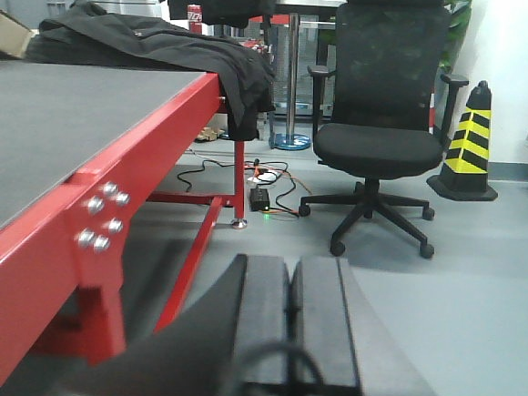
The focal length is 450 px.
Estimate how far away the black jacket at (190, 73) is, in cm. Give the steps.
True span ≈ 74.0 cm
Opposite edges: (49, 18), (272, 105)
Apparent span = √((272 - 49)² + (105 - 18)²) = 239 px
Distance from the camera = focal length × true span / apparent span = 450 × 74.0 / 239 = 139.3 cm
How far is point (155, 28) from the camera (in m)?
1.408
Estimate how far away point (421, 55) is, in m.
1.929
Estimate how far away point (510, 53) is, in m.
2.415
